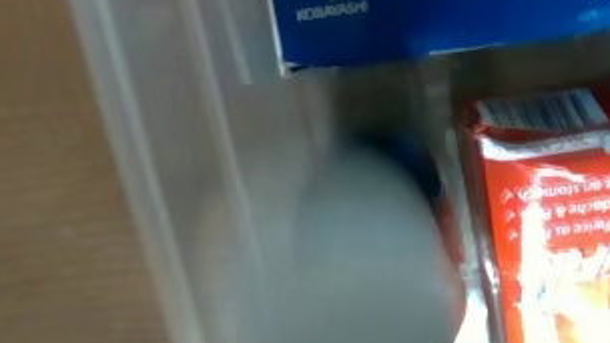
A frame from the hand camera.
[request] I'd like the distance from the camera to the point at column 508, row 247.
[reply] 15.1 centimeters
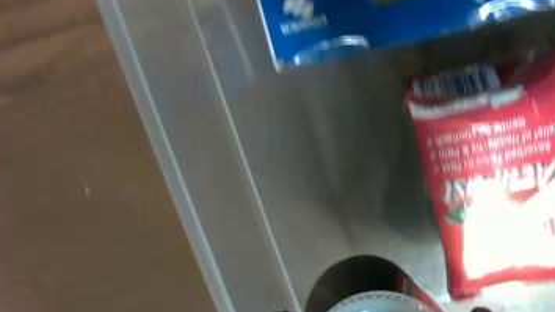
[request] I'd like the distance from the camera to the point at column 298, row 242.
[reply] 24.0 centimeters
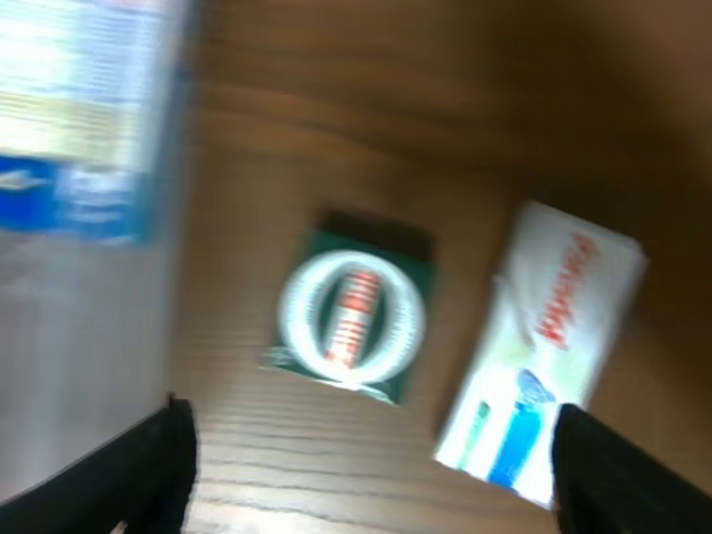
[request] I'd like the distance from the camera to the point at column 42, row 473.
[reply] 22.7 centimeters
